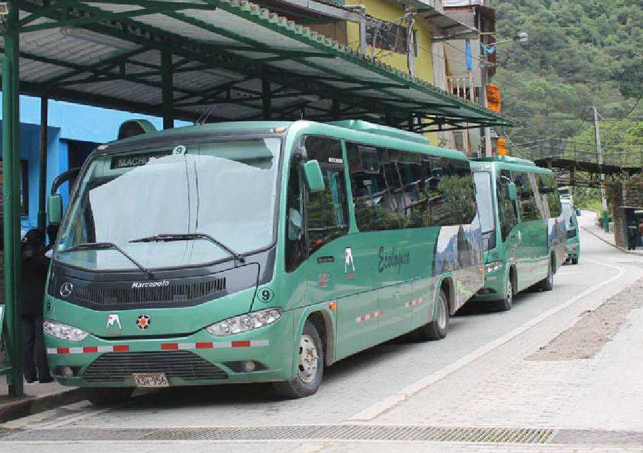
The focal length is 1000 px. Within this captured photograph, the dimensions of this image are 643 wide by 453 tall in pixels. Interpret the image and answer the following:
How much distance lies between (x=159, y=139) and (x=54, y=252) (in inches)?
60.8

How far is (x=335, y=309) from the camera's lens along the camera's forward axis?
10.7 m

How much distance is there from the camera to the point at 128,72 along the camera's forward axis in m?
15.9

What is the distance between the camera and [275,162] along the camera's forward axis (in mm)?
9783

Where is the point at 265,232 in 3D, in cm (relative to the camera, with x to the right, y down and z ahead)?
(-52, 5, 941)

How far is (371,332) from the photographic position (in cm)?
1188

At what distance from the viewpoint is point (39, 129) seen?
24007 millimetres

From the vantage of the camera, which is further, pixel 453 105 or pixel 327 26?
pixel 327 26

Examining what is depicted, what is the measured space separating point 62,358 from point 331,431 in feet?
9.96

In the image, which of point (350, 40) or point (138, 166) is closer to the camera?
point (138, 166)

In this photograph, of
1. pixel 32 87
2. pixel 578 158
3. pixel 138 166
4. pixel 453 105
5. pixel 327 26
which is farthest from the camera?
pixel 578 158

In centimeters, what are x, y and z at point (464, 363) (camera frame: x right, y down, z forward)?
(170, 162, 1181)

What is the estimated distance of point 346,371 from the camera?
1200 cm

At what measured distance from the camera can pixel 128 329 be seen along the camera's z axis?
9.23 meters

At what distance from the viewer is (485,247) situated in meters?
19.1

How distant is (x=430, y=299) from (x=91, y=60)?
5971 mm

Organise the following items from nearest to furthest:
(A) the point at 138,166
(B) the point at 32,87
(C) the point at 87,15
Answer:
(A) the point at 138,166 → (C) the point at 87,15 → (B) the point at 32,87

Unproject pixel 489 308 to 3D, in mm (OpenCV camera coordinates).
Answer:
(3382, 1650, 20102)

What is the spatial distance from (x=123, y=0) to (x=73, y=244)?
2609 millimetres

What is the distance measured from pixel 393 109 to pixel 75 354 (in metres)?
12.9

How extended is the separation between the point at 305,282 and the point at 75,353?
2.30 m

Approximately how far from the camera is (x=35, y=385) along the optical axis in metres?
11.3

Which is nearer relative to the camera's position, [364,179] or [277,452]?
[277,452]
